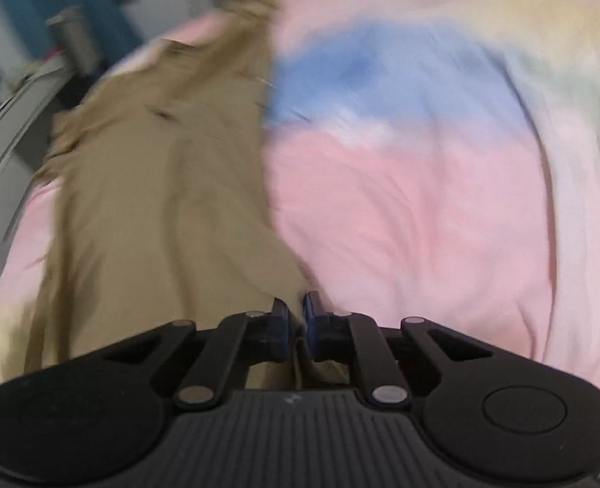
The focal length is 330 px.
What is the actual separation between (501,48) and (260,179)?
32.4cm

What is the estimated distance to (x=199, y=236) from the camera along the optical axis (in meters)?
0.262

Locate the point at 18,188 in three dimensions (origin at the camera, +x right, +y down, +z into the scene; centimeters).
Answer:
(-114.5, -20.0, 97.1)

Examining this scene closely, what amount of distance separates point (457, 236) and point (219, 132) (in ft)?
0.840

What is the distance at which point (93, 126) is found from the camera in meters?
0.458

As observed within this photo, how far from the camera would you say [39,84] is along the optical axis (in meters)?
1.076

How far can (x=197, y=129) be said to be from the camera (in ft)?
1.154

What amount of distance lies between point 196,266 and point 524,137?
0.281 meters

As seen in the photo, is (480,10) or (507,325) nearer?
(507,325)

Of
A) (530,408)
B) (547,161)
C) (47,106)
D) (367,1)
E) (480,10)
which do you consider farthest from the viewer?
(47,106)

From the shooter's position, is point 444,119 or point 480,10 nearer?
point 444,119

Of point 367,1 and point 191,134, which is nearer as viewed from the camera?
point 191,134

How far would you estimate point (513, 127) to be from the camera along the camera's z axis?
0.230m

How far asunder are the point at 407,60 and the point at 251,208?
250 mm

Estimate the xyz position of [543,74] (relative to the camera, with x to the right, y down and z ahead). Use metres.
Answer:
(0.260, -0.172, 0.245)

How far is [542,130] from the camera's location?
0.213 meters

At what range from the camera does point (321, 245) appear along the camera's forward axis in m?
0.239

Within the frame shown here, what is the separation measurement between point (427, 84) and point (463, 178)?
133mm

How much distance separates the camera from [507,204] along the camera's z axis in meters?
0.200

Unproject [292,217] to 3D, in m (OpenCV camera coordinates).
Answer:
(-0.006, -0.021, 0.260)

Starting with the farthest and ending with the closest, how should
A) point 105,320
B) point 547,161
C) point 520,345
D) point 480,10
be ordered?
point 480,10 > point 105,320 > point 547,161 > point 520,345

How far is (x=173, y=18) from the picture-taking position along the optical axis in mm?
1410

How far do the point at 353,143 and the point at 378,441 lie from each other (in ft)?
0.899
